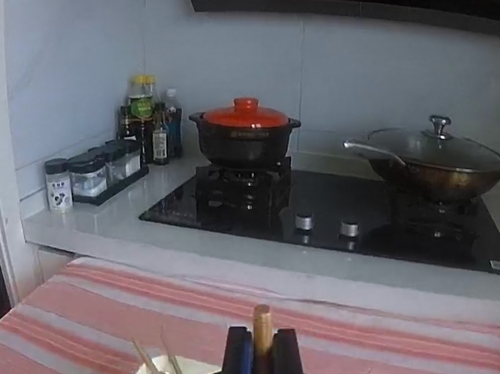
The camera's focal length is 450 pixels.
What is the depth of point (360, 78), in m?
1.131
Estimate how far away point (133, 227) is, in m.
0.862
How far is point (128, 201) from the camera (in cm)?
98.3
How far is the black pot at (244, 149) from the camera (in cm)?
99.6
